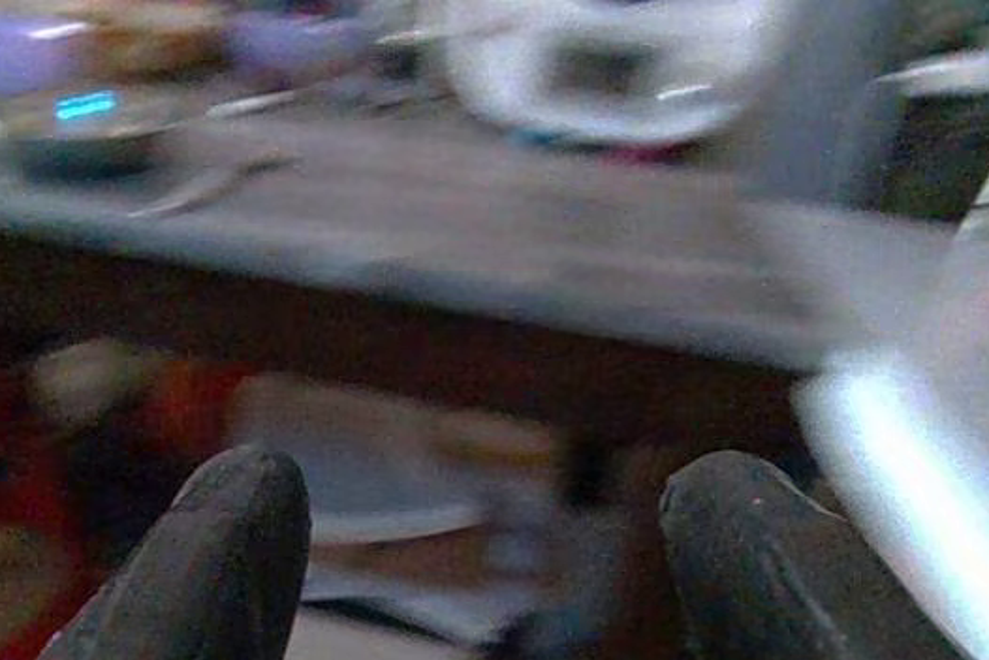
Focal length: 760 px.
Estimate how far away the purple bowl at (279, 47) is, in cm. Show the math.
Real size ≈ 15.4 cm
Endpoints: (229, 45), (364, 53)
Size in the image = √((364 - 229)² + (53 - 45)²) = 135 px
Distance = focal length × real size / size in the image = 760 × 15.4 / 135 = 86.7 cm
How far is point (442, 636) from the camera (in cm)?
84.4
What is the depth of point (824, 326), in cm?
36.1
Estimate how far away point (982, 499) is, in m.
0.231
